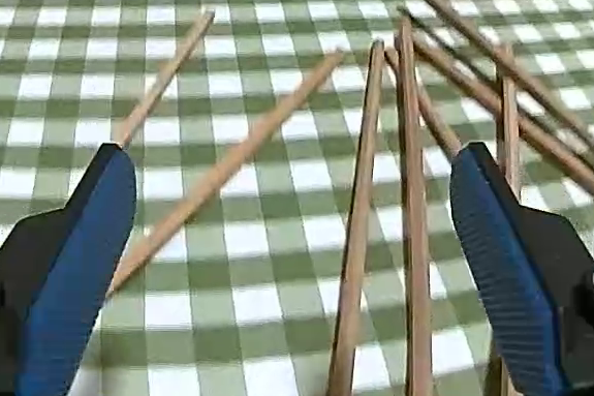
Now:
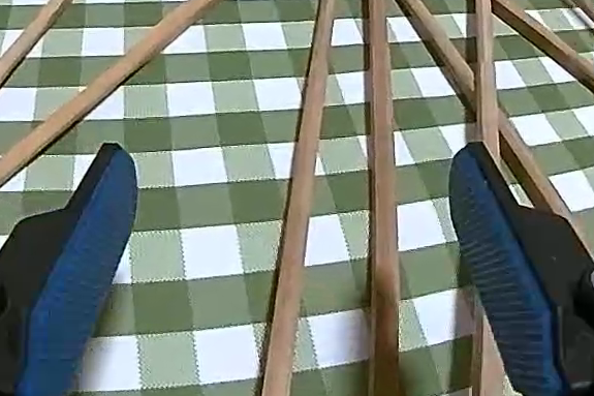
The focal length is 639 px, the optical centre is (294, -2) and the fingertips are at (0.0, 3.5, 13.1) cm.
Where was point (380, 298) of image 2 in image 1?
out of view
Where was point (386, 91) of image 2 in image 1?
[422, 221]
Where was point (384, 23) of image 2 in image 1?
[420, 154]
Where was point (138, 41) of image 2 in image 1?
[197, 182]
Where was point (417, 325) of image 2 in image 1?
out of view
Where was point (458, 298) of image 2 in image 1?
out of view
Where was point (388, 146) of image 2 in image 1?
[424, 274]
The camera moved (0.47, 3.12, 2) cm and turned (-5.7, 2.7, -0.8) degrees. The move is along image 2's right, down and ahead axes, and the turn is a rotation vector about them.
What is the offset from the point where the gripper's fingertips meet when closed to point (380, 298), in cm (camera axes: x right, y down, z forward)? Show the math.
Same point in image 1: out of view, so can't triangulate
Estimated depth ≈ 15.2 cm
Right of the camera ≈ 2.2 cm
Down from the camera ≈ 7.8 cm
Offset = (right, down, depth) - fingertips = (2.2, 7.8, 15.2) - (0.0, 3.5, 13.1) = (2.2, 4.3, 2.1) cm
If I closed now, would that point be between the fingertips? no
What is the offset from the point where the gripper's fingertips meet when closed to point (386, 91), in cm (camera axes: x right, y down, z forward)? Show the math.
Same point in image 1: (422, 221)
Lens distortion: too large to triangulate
Estimated depth ≈ 20.5 cm
Right of the camera = (x - centre x) * depth / focal length = (386 - 294) * 20.5 / 639 = 3.0 cm
Down from the camera = (y - centre y) * depth / focal length = (91 - (-2)) * 20.5 / 639 = 3.0 cm
Offset = (right, down, depth) - fingertips = (3.0, 3.0, 20.5) - (0.0, 3.5, 13.1) = (3.0, -0.5, 7.4) cm
If I closed now, would that point be between the fingertips? no
